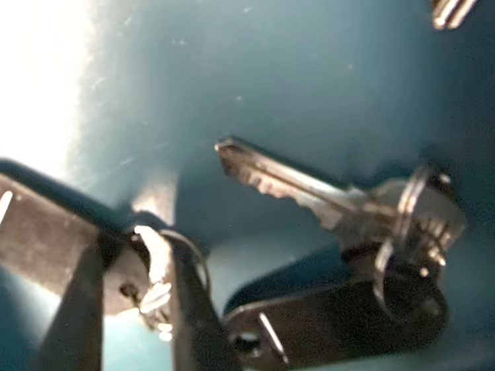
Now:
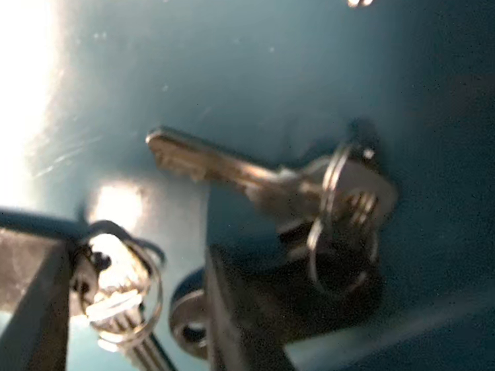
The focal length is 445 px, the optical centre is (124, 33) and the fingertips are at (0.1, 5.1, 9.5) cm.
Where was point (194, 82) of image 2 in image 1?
[268, 93]
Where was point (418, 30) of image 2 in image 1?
out of view
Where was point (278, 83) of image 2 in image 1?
[352, 101]
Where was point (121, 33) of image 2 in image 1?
[199, 41]
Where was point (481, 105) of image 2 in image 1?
out of view
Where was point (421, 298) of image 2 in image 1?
[485, 329]
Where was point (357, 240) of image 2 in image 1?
[424, 265]
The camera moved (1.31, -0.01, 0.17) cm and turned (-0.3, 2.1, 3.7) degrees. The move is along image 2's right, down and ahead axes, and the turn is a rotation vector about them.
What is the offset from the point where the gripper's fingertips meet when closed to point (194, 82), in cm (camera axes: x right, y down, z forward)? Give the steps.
In image 1: (268, 93)
Lens distortion: small
With the camera's turn undone = (268, 93) rotated by (0.3, -2.1, -3.7) degrees = (254, 81)
Disparity in x = 254 − 194 = 60 px
Pixels from centre = 254 − 124 = 130 px
Depth = (focal length × move right − pixels from centre × move ahead) ÷ disparity = (445 × 1.31 − 130 × 0.17) ÷ 60 = (582.95 − 22.1) ÷ 60 = 560.85 ÷ 60 = 9.3 cm
Right of the camera = (x − centre x) × depth ÷ focal length = (194 − 124) × 9.3 ÷ 445 = 1.5 cm
Down from the camera = (y − centre y) × depth ÷ focal length = (82 − 33) × 9.3 ÷ 445 = 1.0 cm
From the fingertips = (right, down, depth) − fingertips = (1.5, 1.0, 9.3) − (0.1, 5.1, 9.5) = (1.4, -4.1, -0.2) cm
Between the fingers? no
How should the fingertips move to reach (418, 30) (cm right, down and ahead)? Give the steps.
In image 1: out of view, so can't triangulate
Depth ≈ 8.8 cm
Right of the camera = (x − centre x) × depth ÷ focal length = (418 − 124) × 8.8 ÷ 445 = 5.8 cm
Down from the camera = (y − centre y) × depth ÷ focal length = (30 − 33) × 8.8 ÷ 445 = -0.1 cm
From the fingertips = (right, down, depth) − fingertips = (5.8, -0.1, 8.8) − (0.1, 5.1, 9.5) = (5.7, -5.2, -0.7) cm
Between the fingers? no
